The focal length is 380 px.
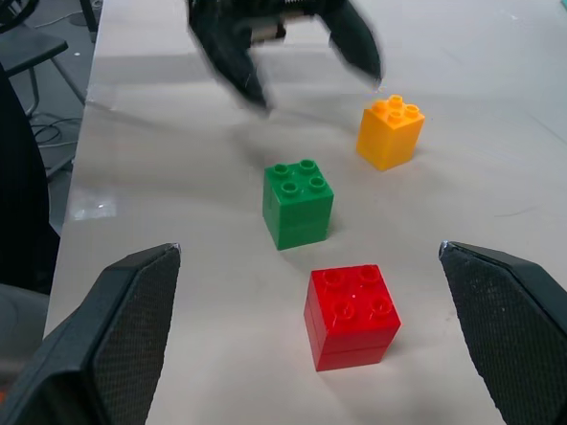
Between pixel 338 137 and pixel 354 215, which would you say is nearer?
pixel 354 215

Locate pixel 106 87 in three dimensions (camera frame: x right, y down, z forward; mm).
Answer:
(-157, -111, 334)

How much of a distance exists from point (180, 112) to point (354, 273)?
0.215 meters

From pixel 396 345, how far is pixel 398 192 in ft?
0.368

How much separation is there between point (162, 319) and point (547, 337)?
0.246 feet

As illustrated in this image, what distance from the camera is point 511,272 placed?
7.6 centimetres

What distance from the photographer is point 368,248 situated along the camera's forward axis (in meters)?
0.223

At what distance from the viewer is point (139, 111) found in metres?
0.307

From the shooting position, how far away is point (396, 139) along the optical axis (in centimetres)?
25.7

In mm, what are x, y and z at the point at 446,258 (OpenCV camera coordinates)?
(43, 12, 101)

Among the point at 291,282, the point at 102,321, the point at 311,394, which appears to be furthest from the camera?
the point at 291,282

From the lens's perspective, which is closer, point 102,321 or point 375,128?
point 102,321

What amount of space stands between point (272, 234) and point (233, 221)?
0.027 meters

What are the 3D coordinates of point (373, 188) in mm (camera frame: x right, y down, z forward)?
(61, -16, 260)

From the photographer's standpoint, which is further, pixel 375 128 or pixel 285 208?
pixel 375 128

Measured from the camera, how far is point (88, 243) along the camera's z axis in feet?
0.699

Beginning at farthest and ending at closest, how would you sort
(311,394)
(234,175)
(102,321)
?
(234,175) > (311,394) > (102,321)

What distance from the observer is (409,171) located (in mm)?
275

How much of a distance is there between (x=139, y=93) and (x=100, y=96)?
0.110ft

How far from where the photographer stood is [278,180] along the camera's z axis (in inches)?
7.99

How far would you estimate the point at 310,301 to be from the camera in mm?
168

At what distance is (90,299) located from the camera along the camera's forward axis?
0.068 metres

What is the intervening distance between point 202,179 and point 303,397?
5.94 inches
